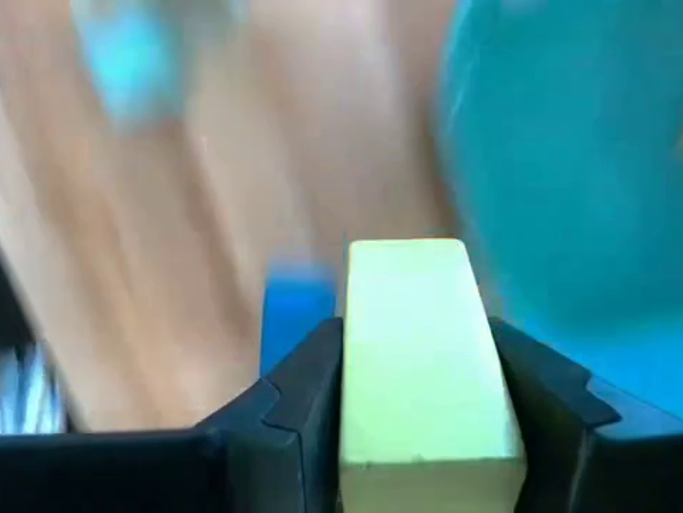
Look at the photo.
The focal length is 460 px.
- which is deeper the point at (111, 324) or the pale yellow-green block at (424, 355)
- the point at (111, 324)
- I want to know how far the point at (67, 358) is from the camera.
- 22.5 centimeters
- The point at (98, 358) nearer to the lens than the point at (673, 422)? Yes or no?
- no
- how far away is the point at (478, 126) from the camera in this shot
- 19.1 centimeters
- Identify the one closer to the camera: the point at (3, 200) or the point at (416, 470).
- the point at (416, 470)
